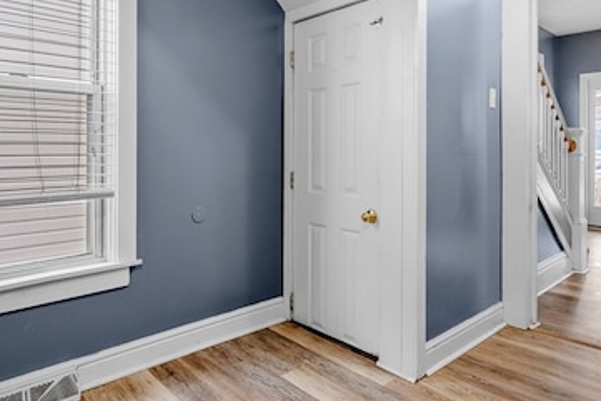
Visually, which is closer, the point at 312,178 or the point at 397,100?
the point at 397,100

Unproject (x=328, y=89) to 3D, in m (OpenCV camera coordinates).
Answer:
(0.17, -0.66, 2.49)

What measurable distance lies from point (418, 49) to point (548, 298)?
2.39 m

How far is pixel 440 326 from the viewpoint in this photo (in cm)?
244

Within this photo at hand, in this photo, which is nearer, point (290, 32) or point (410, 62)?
point (410, 62)

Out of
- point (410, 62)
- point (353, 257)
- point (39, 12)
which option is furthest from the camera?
point (353, 257)

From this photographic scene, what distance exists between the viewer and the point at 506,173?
284 centimetres

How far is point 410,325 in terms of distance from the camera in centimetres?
223

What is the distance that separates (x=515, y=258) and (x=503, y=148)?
71cm

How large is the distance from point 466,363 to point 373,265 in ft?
2.35

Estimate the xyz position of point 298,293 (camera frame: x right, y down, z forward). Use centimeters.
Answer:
(-1, 57, 281)

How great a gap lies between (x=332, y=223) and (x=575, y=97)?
5.23 metres

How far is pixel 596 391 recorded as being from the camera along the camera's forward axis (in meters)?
2.16

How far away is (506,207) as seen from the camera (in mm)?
2863

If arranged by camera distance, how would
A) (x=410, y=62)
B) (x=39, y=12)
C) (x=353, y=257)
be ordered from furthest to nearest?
(x=353, y=257) > (x=410, y=62) > (x=39, y=12)

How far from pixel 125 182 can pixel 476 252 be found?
6.75ft

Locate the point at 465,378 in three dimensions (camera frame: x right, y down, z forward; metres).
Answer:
(0.82, 0.87, 2.26)

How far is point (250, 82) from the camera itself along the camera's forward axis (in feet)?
8.34

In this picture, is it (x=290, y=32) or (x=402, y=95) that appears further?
(x=290, y=32)

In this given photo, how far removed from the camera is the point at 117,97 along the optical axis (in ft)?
6.59

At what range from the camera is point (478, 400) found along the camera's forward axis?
2.08 metres

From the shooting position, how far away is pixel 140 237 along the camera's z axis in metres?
2.18

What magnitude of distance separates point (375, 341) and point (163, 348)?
1.11m
